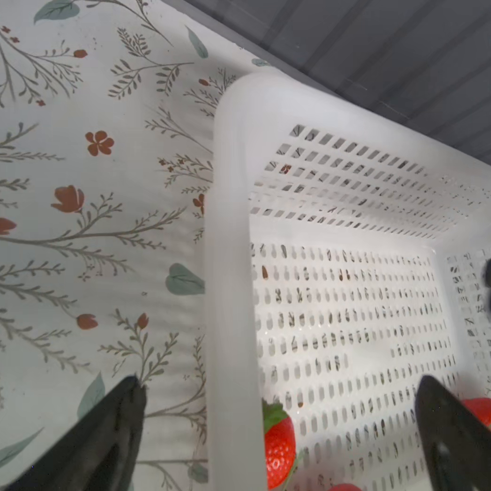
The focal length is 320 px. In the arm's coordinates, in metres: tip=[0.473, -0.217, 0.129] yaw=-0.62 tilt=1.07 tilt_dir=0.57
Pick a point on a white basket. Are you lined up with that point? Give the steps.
White basket: at (373, 219)
Going straight down, the gripper lands at: (168, 390)
Error right in the image ≈ 0.150 m
Error up in the image ≈ 0.126 m
Image right, in the arm's axes = (cos(yaw), sin(yaw)) = (cos(-0.62), sin(-0.62)) = (0.814, -0.581)
Image up, in the arm's axes = (-sin(yaw), cos(yaw)) = (0.581, 0.814)
Move = error right * image right + error up * image up = 0.150 * (0.814, -0.581) + 0.126 * (0.581, 0.814) = (0.195, 0.015) m
Goal = tip + move = (0.473, -0.217) + (0.195, 0.015) = (0.668, -0.202) m
Distance to move = sqrt(0.195^2 + 0.015^2) = 0.196 m
Lined up (within 0.02 m)? 0.196 >= 0.02, so no
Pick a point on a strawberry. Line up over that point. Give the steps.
Strawberry: at (485, 407)
Going straight down, the gripper lands at: (168, 390)
Error right in the image ≈ 0.277 m
Error up in the image ≈ -0.013 m
Image right, in the arm's axes = (cos(yaw), sin(yaw)) = (cos(-0.62), sin(-0.62)) = (0.814, -0.581)
Image up, in the arm's axes = (-sin(yaw), cos(yaw)) = (0.581, 0.814)
Move = error right * image right + error up * image up = 0.277 * (0.814, -0.581) + (-0.013) * (0.581, 0.814) = (0.218, -0.172) m
Goal = tip + move = (0.473, -0.217) + (0.218, -0.172) = (0.691, -0.389) m
Distance to move = sqrt(0.218^2 + (-0.172)^2) = 0.278 m
Lined up before the move (within 0.02 m)? 0.278 >= 0.02, so no
